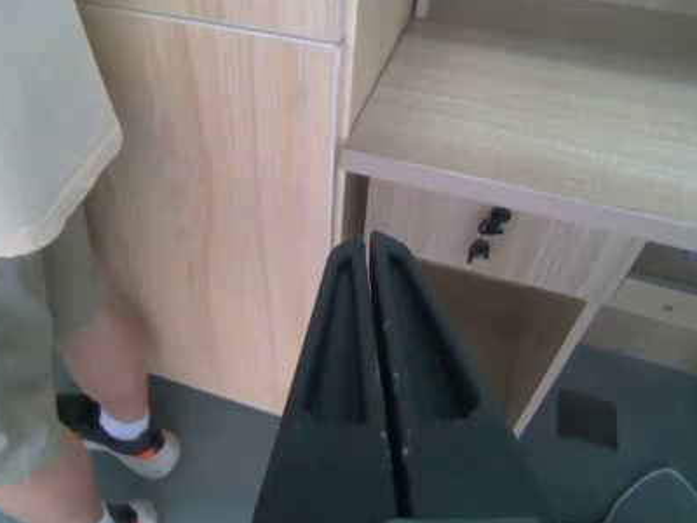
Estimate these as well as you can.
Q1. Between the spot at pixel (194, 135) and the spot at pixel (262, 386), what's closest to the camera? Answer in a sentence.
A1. Between the spot at pixel (194, 135) and the spot at pixel (262, 386), the one that comes first in depth is the spot at pixel (194, 135).

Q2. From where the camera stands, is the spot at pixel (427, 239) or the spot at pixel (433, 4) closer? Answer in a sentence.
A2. Checking the spot at pixel (427, 239) against the spot at pixel (433, 4), the one with less depth is the spot at pixel (427, 239).

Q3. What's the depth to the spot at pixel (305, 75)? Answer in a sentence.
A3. The spot at pixel (305, 75) lies at roughly 551 millimetres from the camera.

